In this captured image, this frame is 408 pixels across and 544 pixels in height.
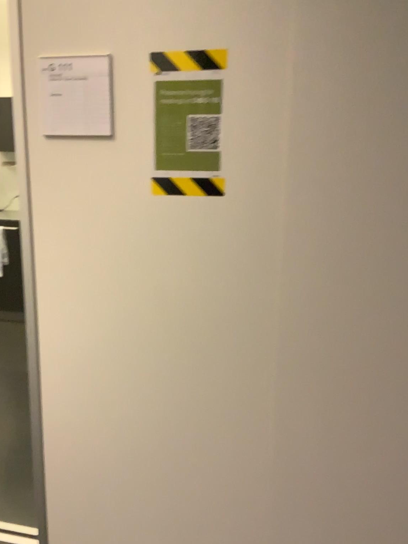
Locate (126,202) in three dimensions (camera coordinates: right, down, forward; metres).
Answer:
(-0.22, -0.20, 1.63)

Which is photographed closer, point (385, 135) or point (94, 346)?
point (385, 135)

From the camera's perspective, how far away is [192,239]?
1.60 m

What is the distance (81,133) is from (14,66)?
0.27 m

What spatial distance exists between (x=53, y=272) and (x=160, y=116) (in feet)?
1.85

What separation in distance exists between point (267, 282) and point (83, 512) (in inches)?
39.9

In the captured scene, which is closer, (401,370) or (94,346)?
(401,370)

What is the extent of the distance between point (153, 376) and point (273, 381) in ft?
1.19

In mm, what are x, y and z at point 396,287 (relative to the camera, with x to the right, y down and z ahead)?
(497, 41, 1498)

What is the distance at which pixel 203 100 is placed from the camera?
152cm

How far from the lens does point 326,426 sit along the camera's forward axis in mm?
1621

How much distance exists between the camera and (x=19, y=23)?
1.60 m

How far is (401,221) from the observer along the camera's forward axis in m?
1.46

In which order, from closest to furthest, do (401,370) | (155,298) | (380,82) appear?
(380,82), (401,370), (155,298)

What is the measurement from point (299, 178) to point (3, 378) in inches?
109

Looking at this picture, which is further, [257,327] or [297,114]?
[257,327]

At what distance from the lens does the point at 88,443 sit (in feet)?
5.97

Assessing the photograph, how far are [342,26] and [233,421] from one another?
1102 millimetres

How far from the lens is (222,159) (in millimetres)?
1541

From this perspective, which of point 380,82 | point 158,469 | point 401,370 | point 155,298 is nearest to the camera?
point 380,82

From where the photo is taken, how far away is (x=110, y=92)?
61.8 inches

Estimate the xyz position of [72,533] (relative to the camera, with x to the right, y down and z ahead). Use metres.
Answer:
(-0.45, 0.89, 1.91)

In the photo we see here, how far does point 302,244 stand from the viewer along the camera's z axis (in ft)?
5.04
